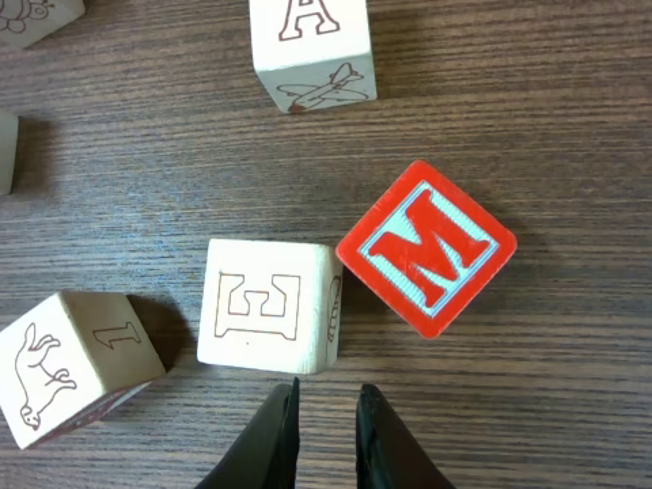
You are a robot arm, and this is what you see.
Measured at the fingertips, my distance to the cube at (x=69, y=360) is 6.7 centimeters.
